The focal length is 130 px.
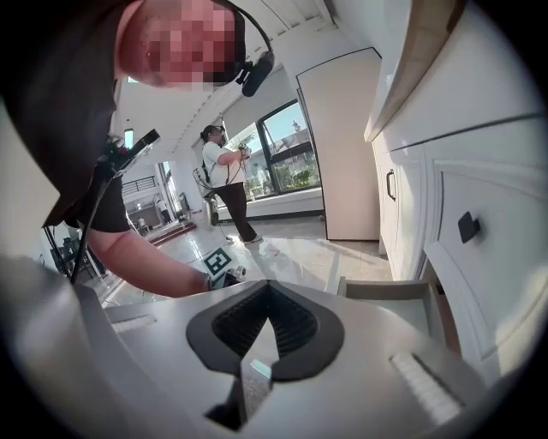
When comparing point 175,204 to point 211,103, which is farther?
point 175,204

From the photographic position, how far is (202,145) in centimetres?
326.0

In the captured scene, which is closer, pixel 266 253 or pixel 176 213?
pixel 266 253

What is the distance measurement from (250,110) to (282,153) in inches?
43.70

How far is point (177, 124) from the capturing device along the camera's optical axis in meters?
2.545

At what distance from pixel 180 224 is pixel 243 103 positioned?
164.93 inches

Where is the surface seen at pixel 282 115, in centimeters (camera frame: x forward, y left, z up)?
(189.3, -21.5, 173.6)

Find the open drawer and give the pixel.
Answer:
(389, 290)

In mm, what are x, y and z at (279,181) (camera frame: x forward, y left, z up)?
(2441, -173, 668)

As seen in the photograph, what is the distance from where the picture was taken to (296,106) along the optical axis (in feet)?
5.583

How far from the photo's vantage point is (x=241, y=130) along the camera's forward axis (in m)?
2.363

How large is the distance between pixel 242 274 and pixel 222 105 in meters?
3.391

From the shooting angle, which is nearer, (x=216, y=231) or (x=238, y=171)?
(x=238, y=171)

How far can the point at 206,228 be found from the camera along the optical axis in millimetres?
3442

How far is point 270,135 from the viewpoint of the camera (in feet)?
7.077

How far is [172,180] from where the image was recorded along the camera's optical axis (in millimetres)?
4632

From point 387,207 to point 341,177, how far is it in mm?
551

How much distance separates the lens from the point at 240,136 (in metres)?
2.441
